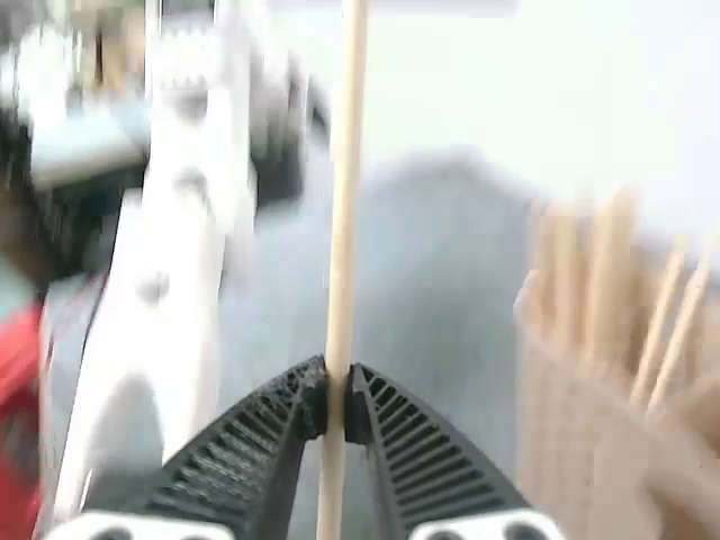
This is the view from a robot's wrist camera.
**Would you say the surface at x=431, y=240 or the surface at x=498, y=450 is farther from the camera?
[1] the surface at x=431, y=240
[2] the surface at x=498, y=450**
1

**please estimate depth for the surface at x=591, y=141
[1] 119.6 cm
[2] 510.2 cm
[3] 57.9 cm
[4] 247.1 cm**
3

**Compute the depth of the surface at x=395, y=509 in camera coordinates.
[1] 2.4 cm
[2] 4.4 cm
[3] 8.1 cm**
3

